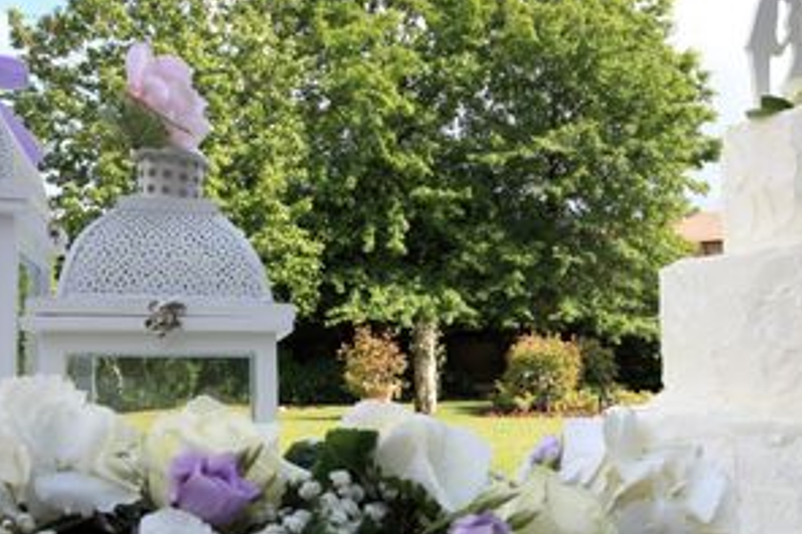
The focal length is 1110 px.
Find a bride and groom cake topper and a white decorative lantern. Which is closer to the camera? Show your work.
Bride and groom cake topper: at (784, 36), depth ~ 99.6 cm
White decorative lantern: at (163, 299), depth ~ 67.1 cm
Depths: 67.1 < 99.6
Answer: white decorative lantern
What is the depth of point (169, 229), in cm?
71.1
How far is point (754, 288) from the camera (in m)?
0.886
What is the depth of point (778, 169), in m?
0.931
